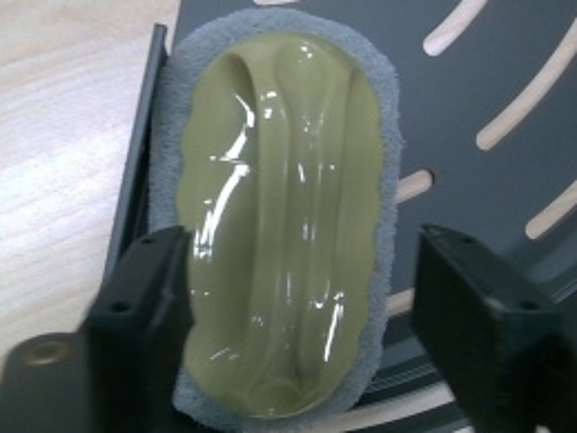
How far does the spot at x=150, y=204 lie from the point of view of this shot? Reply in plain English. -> The camera sees the spot at x=150, y=204 at a depth of 15 centimeters.
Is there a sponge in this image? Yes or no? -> yes
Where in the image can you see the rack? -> x=564, y=108
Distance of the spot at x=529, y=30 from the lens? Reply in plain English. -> The estimated depth of the spot at x=529, y=30 from the camera is 19 centimeters.
